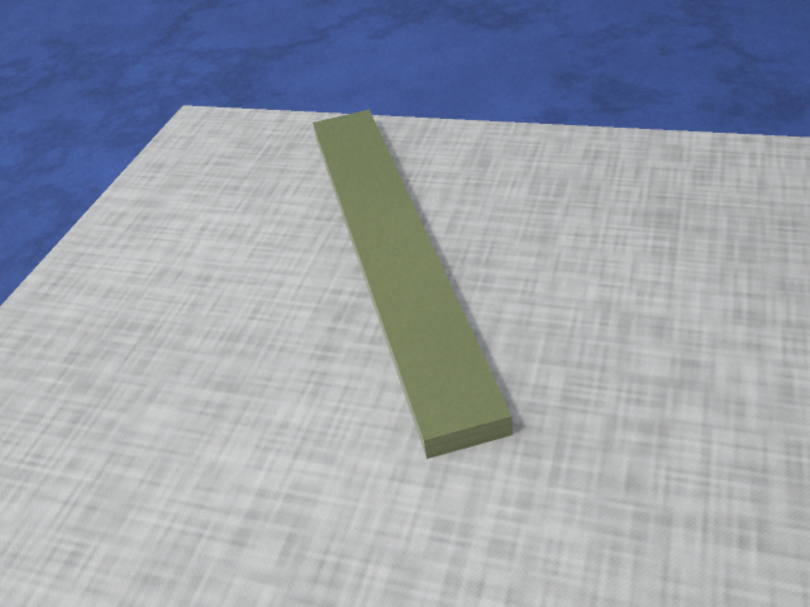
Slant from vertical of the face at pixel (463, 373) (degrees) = 90
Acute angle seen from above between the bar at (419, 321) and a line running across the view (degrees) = 76
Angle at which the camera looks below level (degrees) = 42
